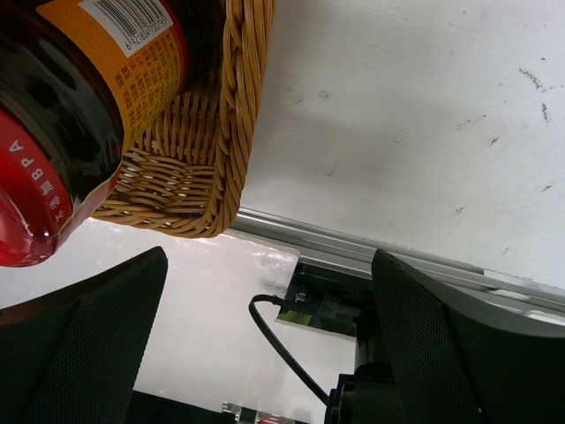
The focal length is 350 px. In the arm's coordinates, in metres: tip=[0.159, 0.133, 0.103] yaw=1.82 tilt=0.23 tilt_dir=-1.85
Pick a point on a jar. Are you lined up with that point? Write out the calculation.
Jar: at (91, 68)
Spot straight below the gripper: (303, 138)
Error right in the picture ≈ -0.044 m
Error up in the picture ≈ 0.080 m
Picture right, in the arm's axes = (cos(yaw), sin(yaw)) = (cos(1.82), sin(1.82)) = (-0.247, 0.969)
Picture up, in the arm's axes = (-sin(yaw), cos(yaw)) = (-0.969, -0.247)
Move = error right * picture right + error up * picture up = -0.044 * (-0.247, 0.969) + 0.080 * (-0.969, -0.247) = (-0.067, -0.062) m
Target = tip + move = (0.159, 0.133) + (-0.067, -0.062) = (0.092, 0.071) m
Length of the move = sqrt((-0.067)^2 + (-0.062)^2) = 0.091 m
Lined up (within 0.02 m)? 0.091 >= 0.02, so no
